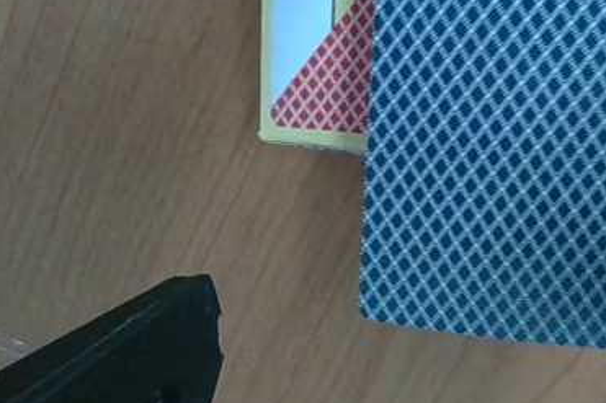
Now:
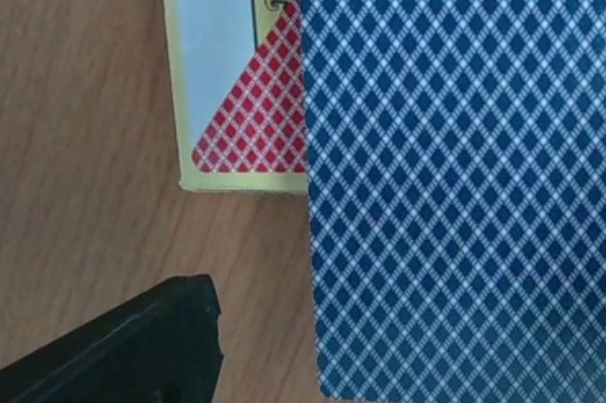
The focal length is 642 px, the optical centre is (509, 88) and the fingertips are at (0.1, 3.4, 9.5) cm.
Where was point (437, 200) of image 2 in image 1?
[471, 160]
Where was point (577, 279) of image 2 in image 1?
[580, 237]
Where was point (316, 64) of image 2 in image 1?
[384, 40]
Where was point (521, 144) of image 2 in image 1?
[543, 119]
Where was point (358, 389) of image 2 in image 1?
[391, 313]
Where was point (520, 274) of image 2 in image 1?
[533, 228]
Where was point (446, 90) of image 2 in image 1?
[487, 70]
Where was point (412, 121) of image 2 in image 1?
[457, 93]
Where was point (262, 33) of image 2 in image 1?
[338, 15]
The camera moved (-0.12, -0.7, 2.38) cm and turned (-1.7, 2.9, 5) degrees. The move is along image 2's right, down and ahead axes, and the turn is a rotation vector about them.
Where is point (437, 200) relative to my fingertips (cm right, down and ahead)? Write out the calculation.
In image 1: (471, 160)
Lens distortion: small
Without the rotation = (471, 160) rotated by (1.7, -2.9, -5) degrees = (444, 145)
Parallax in y = 145 − 200 = -55 px
Pixels from centre = 145 − 88 = 57 px
Depth = (focal length × move down − pixels from centre × move ahead) ÷ parallax = (642 × (-0.7) − 57 × 2.38) ÷ (-55) = (-449.4 − 135.66) ÷ (-55) = -585.06 ÷ (-55) = 10.6 cm
Right of the camera = (x − centre x) × depth ÷ focal length = (437 − 509) × 10.6 ÷ 642 = -1.2 cm
Down from the camera = (y − centre y) × depth ÷ focal length = (200 − 88) × 10.6 ÷ 642 = 1.8 cm
From the fingertips = (right, down, depth) − fingertips = (-1.2, 1.8, 10.6) − (0.1, 3.4, 9.5) = (-1.3, -1.6, 1.1) cm
Between the fingers? no
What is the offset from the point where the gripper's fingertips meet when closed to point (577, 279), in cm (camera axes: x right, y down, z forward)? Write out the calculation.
In image 1: (580, 237)
Lens distortion: small
Without the rotation = (580, 237) rotated by (1.7, -2.9, -5) degrees = (559, 211)
Parallax in y = 211 − 279 = -68 px
Pixels from centre = 211 − 88 = 123 px
Depth = (focal length × move down − pixels from centre × move ahead) ÷ parallax = (642 × (-0.7) − 123 × 2.38) ÷ (-68) = (-449.4 − 292.74) ÷ (-68) = -742.14 ÷ (-68) = 10.9 cm
Right of the camera = (x − centre x) × depth ÷ focal length = (577 − 509) × 10.9 ÷ 642 = 1.2 cm
Down from the camera = (y − centre y) × depth ÷ focal length = (279 − 88) × 10.9 ÷ 642 = 3.2 cm
From the fingertips = (right, down, depth) − fingertips = (1.2, 3.2, 10.9) − (0.1, 3.4, 9.5) = (1.1, -0.2, 1.4) cm
Between the fingers? maybe
